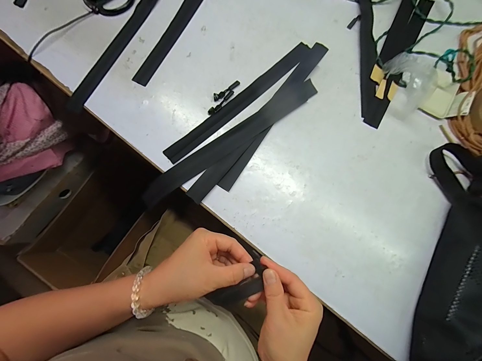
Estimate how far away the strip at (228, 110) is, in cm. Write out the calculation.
Edge pixels: (168, 158), (309, 47)
Real size ≈ 33.9 cm
Apparent size = √((309 - 168)² + (158 - 47)²) = 179 px
Focal length ≈ 210 px
Distance = focal length × real size / apparent size = 210 × 33.9 / 179 = 39.8 cm
